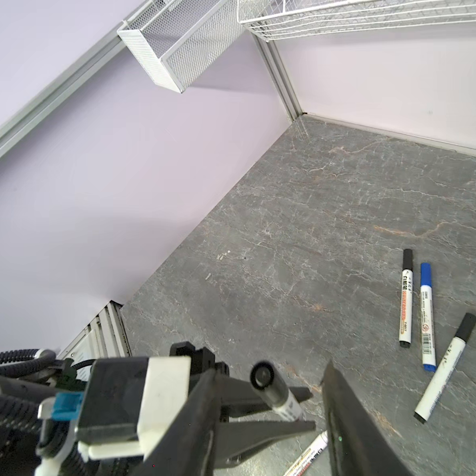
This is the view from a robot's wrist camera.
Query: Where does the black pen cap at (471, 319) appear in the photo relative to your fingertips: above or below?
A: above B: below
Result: A: above
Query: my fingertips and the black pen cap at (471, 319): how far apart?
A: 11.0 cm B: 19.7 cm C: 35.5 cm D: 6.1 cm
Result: C: 35.5 cm
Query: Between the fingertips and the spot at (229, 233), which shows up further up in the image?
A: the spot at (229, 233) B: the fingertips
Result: A: the spot at (229, 233)
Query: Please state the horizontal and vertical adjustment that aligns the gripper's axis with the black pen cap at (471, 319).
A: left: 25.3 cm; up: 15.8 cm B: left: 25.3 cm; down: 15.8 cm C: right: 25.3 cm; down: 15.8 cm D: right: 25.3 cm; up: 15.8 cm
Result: C: right: 25.3 cm; down: 15.8 cm
